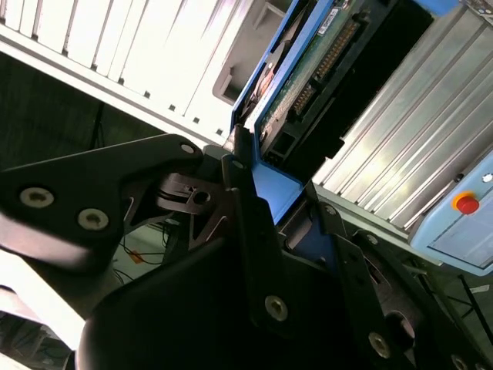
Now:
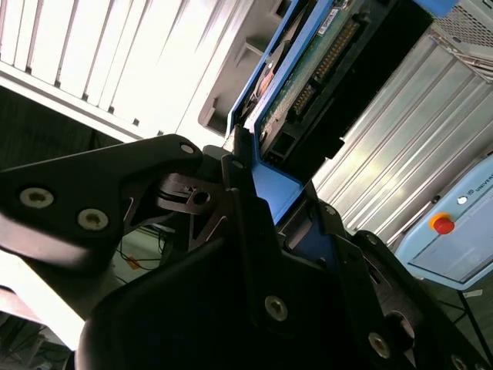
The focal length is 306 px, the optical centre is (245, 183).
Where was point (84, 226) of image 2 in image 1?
on the gripper
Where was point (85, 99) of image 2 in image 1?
[94, 69]
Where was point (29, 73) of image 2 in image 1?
[35, 40]
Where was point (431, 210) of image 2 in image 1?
[454, 188]
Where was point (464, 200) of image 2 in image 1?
[490, 177]
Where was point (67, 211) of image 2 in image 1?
on the gripper
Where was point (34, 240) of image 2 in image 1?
on the gripper
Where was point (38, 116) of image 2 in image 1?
[40, 107]
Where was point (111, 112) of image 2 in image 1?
[121, 83]
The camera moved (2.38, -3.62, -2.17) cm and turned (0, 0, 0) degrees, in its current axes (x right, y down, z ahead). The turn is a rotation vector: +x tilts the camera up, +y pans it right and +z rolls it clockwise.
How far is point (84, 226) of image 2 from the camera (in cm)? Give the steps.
In image 1: it moves with the camera, so can't triangulate
Depth by eye ~ 6.7 cm
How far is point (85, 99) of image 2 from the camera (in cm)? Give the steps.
In image 1: (94, 69)
Lens distortion: small
Corrected for the turn = (94, 69) rotated by (0, 0, 0) degrees = (94, 69)
Shift in y = 69 - 99 = -30 px
Pixels from centre = 69 - 183 = -114 px
Depth = (focal length * move down - pixels from centre * move ahead) / shift = (306 * (-3.62) - (-114) * (-2.17)) / (-30) = (-1107.72 - 247.38) / (-30) = -1355.1 / (-30) = 45.2 cm
